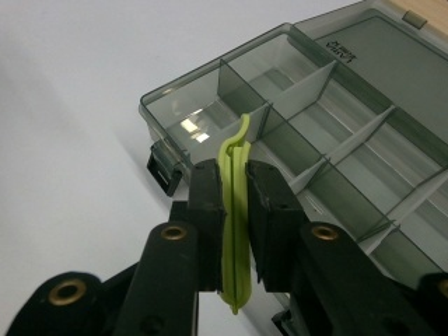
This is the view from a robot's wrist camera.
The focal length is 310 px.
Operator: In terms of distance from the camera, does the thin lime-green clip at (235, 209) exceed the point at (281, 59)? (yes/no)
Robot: No
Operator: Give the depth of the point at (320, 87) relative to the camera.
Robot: 9.0 inches
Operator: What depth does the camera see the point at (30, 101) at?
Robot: 9.0 inches
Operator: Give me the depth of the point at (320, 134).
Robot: 9.1 inches
